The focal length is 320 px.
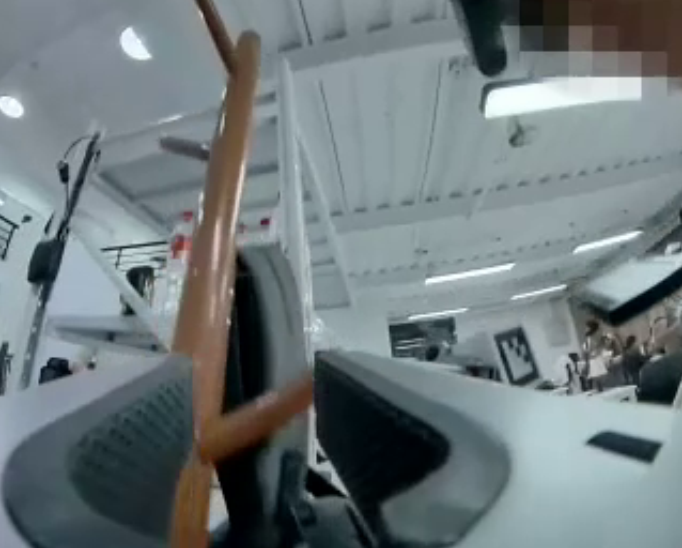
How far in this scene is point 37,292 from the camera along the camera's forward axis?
1.638 feet

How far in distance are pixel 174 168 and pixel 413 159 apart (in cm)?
225.8

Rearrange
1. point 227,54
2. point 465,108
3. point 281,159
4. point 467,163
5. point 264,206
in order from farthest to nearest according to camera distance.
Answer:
point 467,163, point 465,108, point 264,206, point 281,159, point 227,54

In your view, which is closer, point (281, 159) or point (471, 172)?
point (281, 159)

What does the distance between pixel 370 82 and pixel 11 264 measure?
5672 mm

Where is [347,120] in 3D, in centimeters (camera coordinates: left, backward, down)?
(-7.6, -206.0, -103.4)

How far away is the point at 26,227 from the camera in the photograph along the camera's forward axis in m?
3.629

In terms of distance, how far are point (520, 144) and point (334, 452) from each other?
2320 mm

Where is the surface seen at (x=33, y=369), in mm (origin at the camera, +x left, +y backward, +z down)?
(597, -473, 232)

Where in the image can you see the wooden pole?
[217, 195]

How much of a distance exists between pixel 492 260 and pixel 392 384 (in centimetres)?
550.0

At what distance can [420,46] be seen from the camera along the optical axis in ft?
4.384

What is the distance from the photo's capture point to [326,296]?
7.046ft

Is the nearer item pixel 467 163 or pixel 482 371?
pixel 482 371

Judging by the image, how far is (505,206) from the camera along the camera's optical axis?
331.7 centimetres

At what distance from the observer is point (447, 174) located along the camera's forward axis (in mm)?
2901

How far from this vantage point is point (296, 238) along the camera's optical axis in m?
0.491

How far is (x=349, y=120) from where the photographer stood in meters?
2.064
